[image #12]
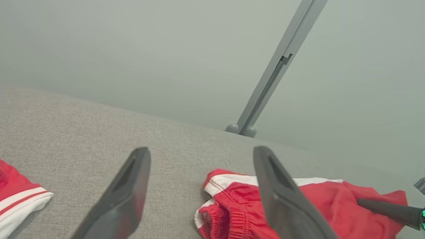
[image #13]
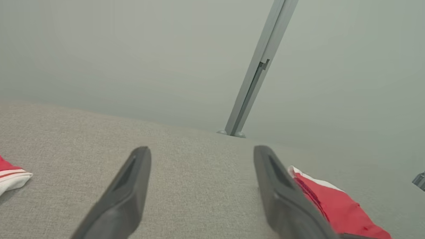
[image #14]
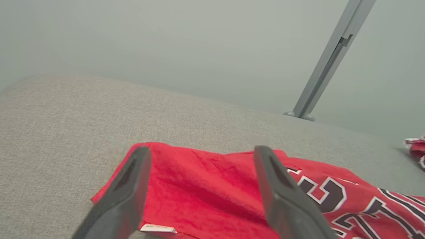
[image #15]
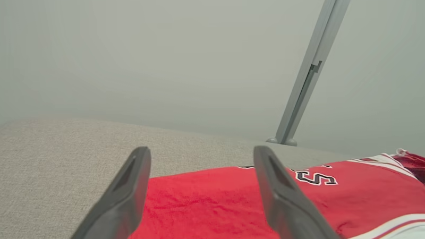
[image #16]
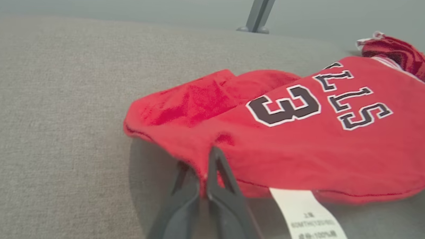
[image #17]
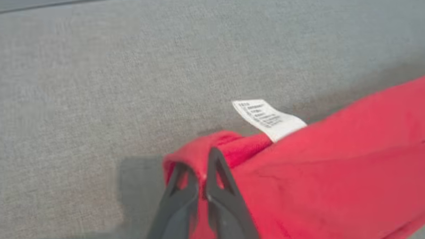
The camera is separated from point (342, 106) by 0.296 m.
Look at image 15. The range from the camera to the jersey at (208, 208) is 0.286 m.
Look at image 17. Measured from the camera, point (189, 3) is 0.295 m away.
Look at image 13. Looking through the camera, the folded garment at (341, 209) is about 0.355 m away.
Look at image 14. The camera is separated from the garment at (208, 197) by 0.263 m.
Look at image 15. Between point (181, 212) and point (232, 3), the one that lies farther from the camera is point (232, 3).
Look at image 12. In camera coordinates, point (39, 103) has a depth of 0.386 m.
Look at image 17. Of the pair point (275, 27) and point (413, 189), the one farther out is point (275, 27).
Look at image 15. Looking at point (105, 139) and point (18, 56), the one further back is point (18, 56).
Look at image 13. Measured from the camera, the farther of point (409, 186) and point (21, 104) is point (409, 186).
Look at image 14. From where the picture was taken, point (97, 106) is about 0.383 m away.
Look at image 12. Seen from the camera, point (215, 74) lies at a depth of 0.740 m.
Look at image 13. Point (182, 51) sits 0.729 m from the camera.
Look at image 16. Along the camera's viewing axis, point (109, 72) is 0.308 m out.
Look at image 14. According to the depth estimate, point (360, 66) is 0.770 m from the camera.
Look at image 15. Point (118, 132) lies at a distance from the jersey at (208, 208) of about 0.241 m.
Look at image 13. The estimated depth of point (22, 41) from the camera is 0.622 m.
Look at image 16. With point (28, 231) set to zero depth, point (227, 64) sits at 0.188 m.
